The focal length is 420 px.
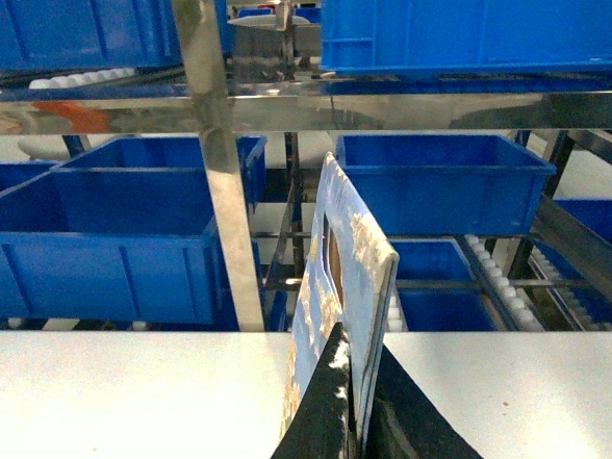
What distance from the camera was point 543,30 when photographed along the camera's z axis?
371 millimetres

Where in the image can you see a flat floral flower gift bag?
[349, 265]

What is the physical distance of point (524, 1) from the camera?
1.189 ft

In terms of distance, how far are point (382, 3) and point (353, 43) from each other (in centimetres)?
3.9

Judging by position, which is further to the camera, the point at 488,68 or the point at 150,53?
the point at 150,53

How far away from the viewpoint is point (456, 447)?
61 mm

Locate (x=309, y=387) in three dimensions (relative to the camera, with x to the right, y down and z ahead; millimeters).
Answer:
(1, 28, 72)

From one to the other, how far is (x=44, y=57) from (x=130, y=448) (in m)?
0.632

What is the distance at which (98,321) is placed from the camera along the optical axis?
2.345ft

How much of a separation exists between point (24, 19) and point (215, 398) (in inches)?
26.20

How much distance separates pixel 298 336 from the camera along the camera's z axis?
0.188 metres

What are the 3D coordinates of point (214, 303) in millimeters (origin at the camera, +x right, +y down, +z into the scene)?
(-149, 122, 688)

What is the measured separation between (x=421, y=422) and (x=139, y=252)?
2.044 feet

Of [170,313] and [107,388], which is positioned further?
[170,313]

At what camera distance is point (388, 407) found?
0.069 metres

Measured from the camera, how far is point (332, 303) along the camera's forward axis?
4.65 inches

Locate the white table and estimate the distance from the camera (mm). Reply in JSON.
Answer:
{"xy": [125, 401], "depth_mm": 538}

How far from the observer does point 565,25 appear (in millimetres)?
369
